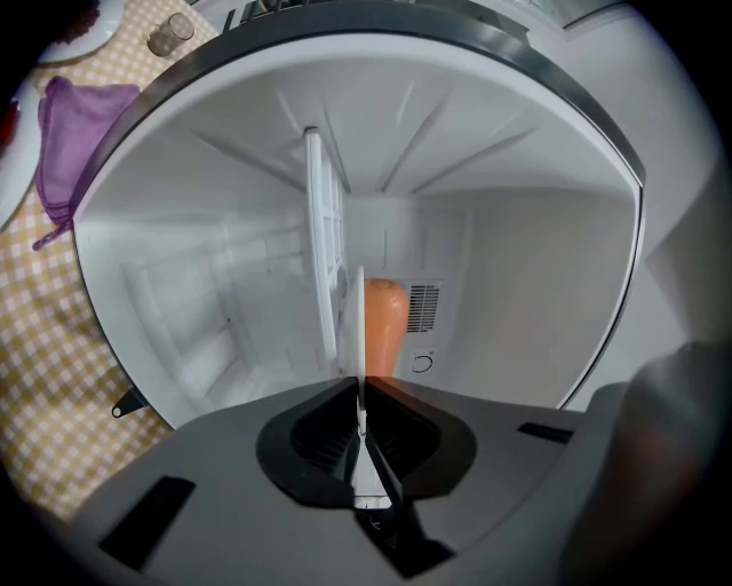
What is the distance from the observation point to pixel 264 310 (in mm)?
249

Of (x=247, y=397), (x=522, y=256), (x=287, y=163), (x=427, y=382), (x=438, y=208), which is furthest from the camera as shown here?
(x=427, y=382)

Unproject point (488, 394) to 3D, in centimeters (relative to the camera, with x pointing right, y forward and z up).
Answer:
(15.2, 16.8, -12.4)

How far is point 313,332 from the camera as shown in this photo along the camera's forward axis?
0.871 feet

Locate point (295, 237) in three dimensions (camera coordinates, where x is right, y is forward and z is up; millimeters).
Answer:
(-90, 210, 72)

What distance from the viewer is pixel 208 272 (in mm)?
187

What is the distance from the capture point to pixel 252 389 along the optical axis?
256mm

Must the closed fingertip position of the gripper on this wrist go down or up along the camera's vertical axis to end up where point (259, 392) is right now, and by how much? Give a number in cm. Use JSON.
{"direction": "down", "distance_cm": 13.5}

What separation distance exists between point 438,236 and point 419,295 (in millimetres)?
87

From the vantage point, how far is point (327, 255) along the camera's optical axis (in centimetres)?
10.3

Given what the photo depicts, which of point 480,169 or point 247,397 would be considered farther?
point 247,397

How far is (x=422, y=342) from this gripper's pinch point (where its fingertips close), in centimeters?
19.0

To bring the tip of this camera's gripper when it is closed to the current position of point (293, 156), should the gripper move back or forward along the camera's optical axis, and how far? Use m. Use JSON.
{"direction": "back", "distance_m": 0.039}

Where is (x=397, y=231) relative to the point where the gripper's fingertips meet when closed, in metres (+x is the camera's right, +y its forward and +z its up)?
(0.033, 0.100, 0.131)

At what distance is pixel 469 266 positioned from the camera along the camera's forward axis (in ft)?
0.71

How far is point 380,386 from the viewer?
0.304ft

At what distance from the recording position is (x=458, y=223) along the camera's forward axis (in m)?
0.20

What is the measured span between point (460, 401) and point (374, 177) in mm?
156

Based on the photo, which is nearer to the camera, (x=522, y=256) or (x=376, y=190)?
(x=522, y=256)

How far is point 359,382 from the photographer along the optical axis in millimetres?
102

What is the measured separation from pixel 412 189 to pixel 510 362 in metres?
0.21

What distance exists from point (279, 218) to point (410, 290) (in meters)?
0.20

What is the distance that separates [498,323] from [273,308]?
11.84 inches

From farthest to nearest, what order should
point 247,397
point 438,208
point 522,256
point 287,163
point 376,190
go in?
point 247,397 > point 438,208 > point 376,190 > point 522,256 > point 287,163

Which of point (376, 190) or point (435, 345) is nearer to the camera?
point (376, 190)

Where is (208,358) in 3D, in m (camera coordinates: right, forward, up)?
(-0.208, 0.175, -0.087)
